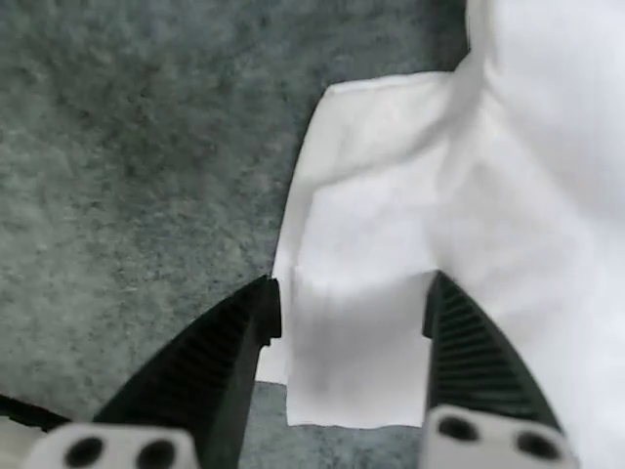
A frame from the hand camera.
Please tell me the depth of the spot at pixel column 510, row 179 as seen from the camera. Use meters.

Maybe 0.109 meters.

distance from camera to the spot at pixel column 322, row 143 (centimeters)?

The spot at pixel column 322, row 143 sits about 11.4 centimeters away.

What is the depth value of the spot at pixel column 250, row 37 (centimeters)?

About 10.2 centimeters from the camera.

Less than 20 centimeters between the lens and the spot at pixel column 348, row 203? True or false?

True

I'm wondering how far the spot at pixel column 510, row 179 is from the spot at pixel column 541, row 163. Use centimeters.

Roughly 0.8 centimeters.

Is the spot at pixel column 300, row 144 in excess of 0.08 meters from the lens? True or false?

True

